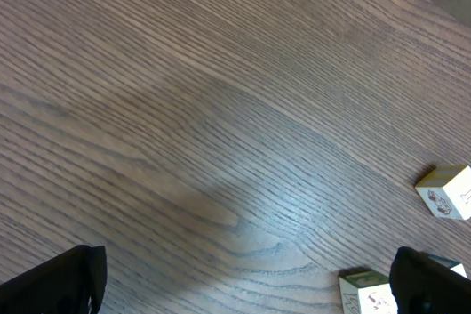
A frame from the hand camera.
1. What is the full left/right, up/down, forward/back move of the jaws toward the wooden block at pixel 370,302 (centimeters)? Round it.
right by 9; down by 10; forward by 6
2. How far must the fingertips go to be at the white cube at pixel 454,195 (centimeters)? Round it.
20
